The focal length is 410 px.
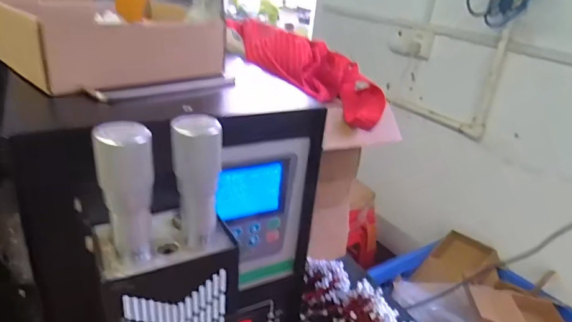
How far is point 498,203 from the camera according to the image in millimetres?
1340

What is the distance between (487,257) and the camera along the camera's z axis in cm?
128.6

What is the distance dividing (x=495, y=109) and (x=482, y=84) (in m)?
0.086

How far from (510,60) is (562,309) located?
0.706m

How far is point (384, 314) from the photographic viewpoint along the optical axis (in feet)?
1.699

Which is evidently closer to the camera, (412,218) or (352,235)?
(352,235)

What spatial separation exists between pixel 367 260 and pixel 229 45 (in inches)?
44.36

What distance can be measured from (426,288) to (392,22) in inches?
38.78

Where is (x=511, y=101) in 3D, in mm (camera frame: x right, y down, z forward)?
(669, -176, 1207)

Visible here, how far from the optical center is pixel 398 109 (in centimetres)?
148.9

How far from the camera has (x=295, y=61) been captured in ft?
1.569

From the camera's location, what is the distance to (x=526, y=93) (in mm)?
1171

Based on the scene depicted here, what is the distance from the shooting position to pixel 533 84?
1.152m

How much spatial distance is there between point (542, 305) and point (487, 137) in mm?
513

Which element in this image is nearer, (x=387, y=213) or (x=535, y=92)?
(x=535, y=92)

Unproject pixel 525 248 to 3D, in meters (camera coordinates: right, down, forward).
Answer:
(0.767, 0.280, 1.302)

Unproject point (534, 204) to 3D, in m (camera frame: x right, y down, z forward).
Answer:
(0.763, 0.133, 1.249)

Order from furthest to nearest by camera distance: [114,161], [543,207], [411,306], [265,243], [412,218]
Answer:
1. [412,218]
2. [543,207]
3. [411,306]
4. [265,243]
5. [114,161]

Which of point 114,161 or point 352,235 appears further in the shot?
point 352,235

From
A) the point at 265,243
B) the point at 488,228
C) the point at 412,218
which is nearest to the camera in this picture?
the point at 265,243

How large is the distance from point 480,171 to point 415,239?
1.238 feet

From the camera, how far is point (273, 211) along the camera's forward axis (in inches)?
14.71

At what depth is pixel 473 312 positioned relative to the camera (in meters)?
1.015
